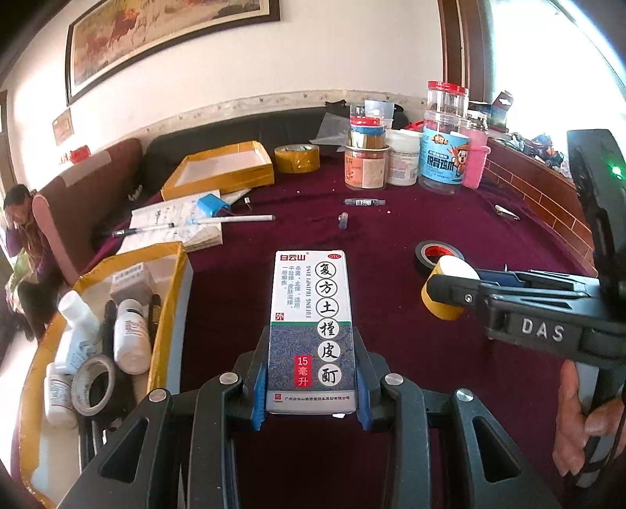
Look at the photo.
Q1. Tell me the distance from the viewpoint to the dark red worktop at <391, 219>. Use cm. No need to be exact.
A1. 33

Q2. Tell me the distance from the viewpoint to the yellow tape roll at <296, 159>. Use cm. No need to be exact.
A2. 49

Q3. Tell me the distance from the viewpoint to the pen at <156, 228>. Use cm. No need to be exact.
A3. 34

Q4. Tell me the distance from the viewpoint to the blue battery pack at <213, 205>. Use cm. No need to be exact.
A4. 35

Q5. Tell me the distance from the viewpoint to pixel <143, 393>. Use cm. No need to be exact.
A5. 14

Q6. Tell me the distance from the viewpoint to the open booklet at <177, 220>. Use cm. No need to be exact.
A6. 36

